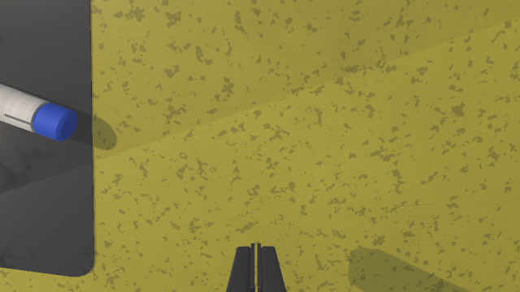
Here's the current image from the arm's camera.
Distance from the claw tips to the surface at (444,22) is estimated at 9.9 cm.
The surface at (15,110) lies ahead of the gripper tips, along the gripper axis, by 2.3 cm.
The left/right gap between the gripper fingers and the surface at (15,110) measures 7.8 cm to the left.
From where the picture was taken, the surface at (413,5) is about 9.9 cm away.
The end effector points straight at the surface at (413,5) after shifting 5.1 cm to the right and 7.6 cm up.
